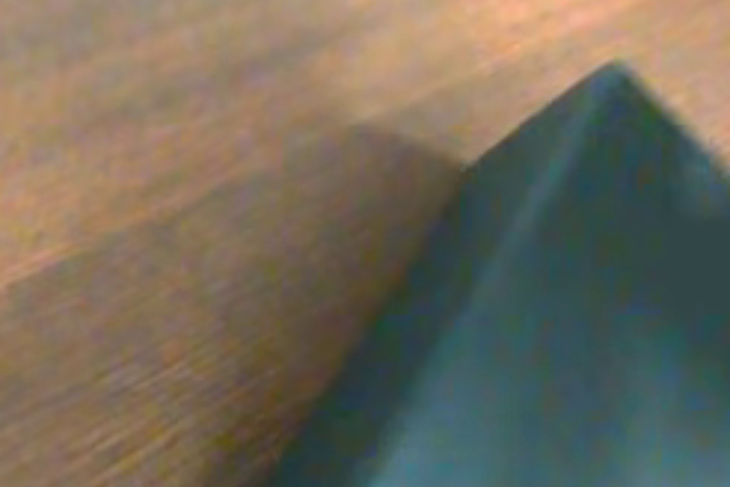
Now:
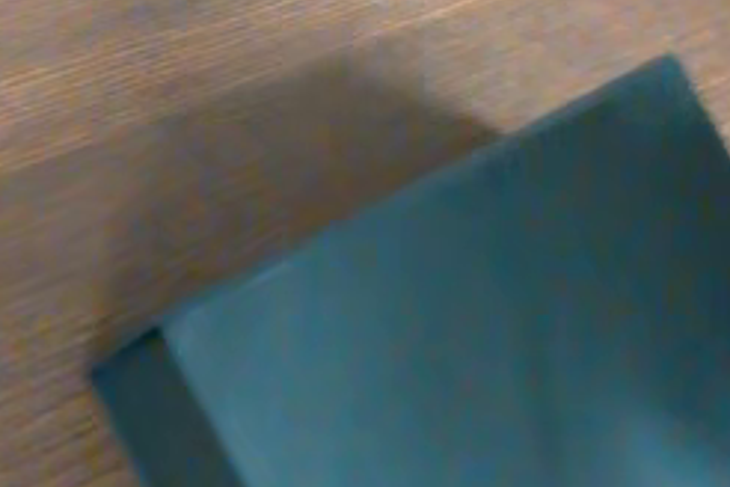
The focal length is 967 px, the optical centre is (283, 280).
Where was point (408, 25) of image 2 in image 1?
[386, 109]
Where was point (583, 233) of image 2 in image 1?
[594, 325]
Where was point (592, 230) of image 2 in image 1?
[602, 321]
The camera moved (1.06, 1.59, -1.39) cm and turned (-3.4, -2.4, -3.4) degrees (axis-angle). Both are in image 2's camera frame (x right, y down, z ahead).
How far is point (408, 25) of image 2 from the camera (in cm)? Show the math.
In image 1: (386, 109)
Lens distortion: small
With the camera's turn undone = (386, 109) rotated by (3.4, 2.4, 3.4) degrees = (441, 56)
Disparity in x = 441 - 408 = 33 px
Pixels from centre = 441 - 283 = 158 px
Depth = (focal length * move right - pixels from centre * move ahead) / disparity = (967 * 1.06 - 158 * (-1.39)) / 33 = (1025.02 - (-219.62)) / 33 = 1244.64 / 33 = 37.7 cm
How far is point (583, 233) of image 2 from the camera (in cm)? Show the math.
In image 1: (594, 325)
Lens distortion: small
With the camera's turn undone = (594, 325) rotated by (3.4, 2.4, 3.4) degrees = (637, 288)
Disparity in y = 288 - 233 = 55 px
Pixels from centre = 288 - 280 = 8 px
Depth = (focal length * move down - pixels from centre * move ahead) / disparity = (967 * 1.59 - 8 * (-1.39)) / 55 = (1537.53 - (-11.12)) / 55 = 1548.65 / 55 = 28.2 cm
